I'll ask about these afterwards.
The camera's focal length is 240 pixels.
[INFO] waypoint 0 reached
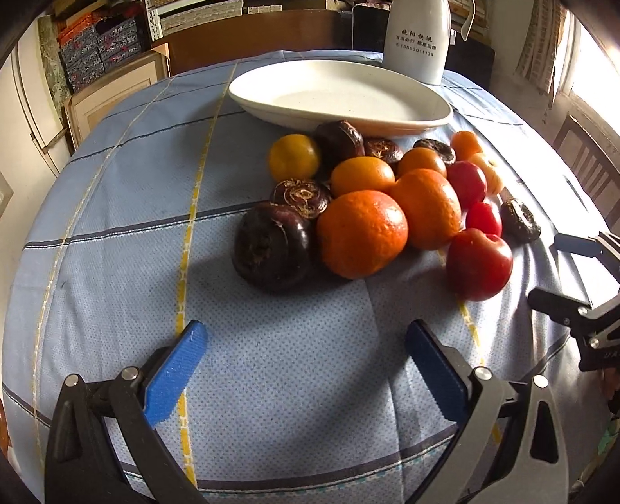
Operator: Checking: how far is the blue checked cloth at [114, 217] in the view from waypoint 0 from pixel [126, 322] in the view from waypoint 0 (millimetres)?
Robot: 104 mm
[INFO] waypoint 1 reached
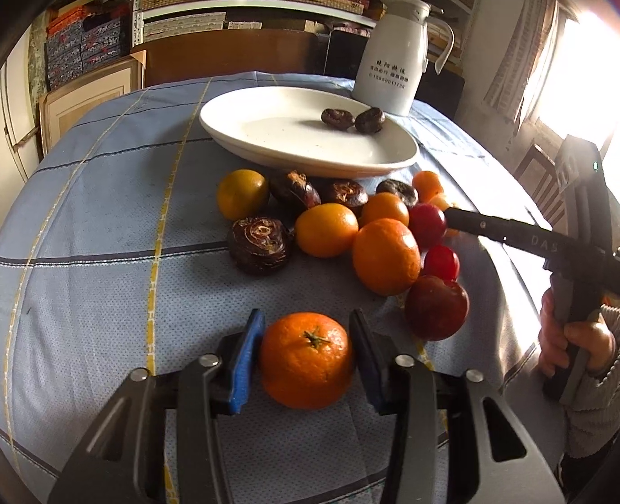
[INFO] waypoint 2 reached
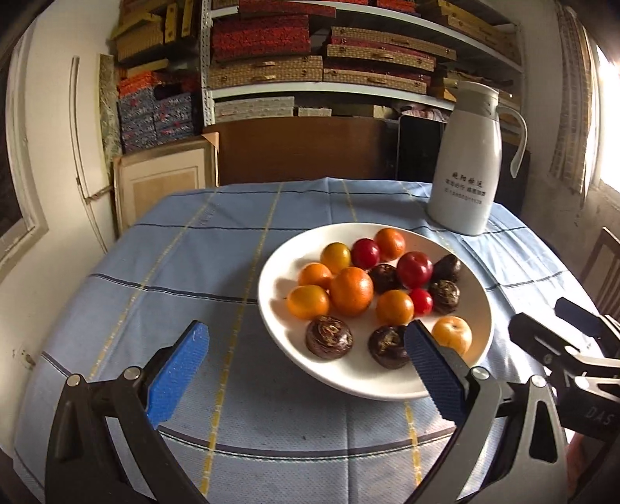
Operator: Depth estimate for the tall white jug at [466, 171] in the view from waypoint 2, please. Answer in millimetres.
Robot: 348 mm
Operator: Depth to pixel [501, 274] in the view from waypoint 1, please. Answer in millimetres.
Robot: 188 mm
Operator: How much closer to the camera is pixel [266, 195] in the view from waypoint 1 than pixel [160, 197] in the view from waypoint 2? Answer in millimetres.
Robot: 879 mm
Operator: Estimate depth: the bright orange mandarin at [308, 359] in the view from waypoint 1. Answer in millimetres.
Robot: 85 mm
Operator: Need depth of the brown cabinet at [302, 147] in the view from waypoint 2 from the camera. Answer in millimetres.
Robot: 1067 mm
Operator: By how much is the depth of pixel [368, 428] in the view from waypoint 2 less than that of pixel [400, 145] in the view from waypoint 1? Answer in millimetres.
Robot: 116 mm
